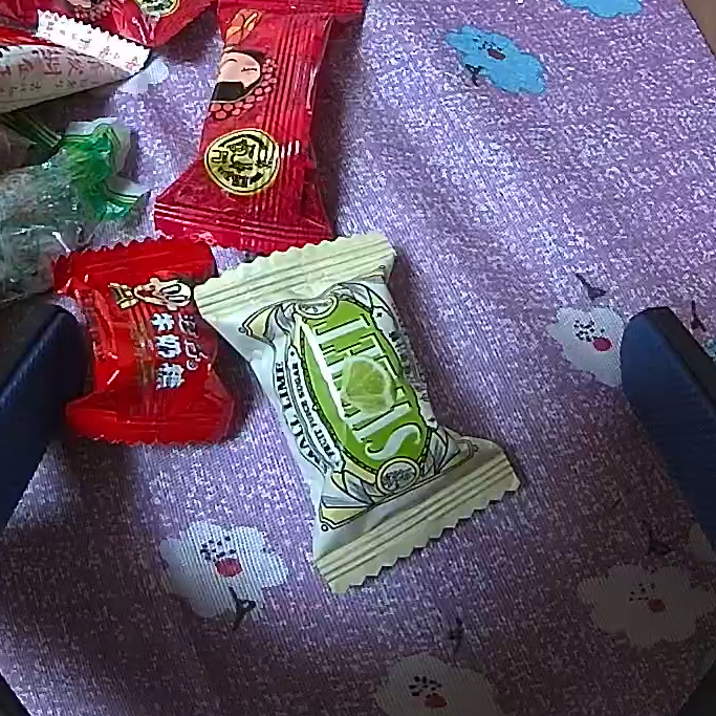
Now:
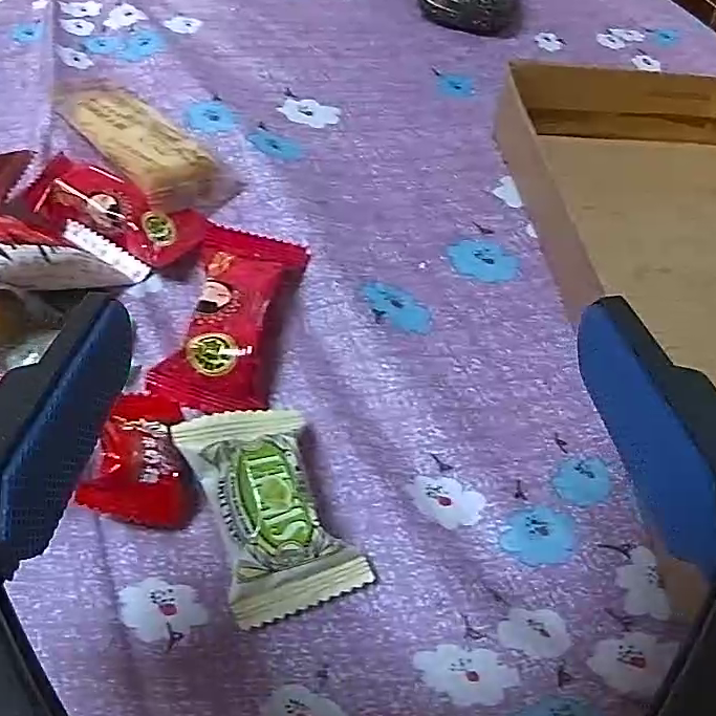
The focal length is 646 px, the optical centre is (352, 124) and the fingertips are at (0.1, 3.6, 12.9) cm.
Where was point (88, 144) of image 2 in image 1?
out of view
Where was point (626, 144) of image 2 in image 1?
out of view
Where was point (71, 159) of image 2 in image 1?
out of view
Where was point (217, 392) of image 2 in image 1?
[258, 218]
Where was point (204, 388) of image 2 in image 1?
[239, 214]
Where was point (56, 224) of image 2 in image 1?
[22, 21]
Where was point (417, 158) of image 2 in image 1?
out of view
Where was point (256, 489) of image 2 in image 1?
[333, 382]
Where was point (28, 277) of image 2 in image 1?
out of view
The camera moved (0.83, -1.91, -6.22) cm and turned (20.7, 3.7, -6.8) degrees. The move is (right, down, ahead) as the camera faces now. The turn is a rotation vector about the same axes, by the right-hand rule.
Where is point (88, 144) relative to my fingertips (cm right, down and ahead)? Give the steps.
Same point in image 1: out of view, so can't triangulate
Depth: about 25.3 cm
Right of the camera: about -11.0 cm
Down from the camera: about 0.8 cm
From the fingertips = (right, down, depth) - fingertips = (-11.0, 0.8, 25.3) - (0.1, 3.6, 12.9) = (-11.1, -2.8, 12.4) cm
Between the fingers? no
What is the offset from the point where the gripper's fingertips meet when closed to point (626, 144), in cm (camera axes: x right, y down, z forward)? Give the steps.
Same point in image 1: out of view, so can't triangulate
Depth: about 31.7 cm
Right of the camera: about 14.3 cm
Down from the camera: about 1.0 cm
From the fingertips = (right, down, depth) - fingertips = (14.3, 1.0, 31.7) - (0.1, 3.6, 12.9) = (14.2, -2.6, 18.8) cm
Between the fingers? no
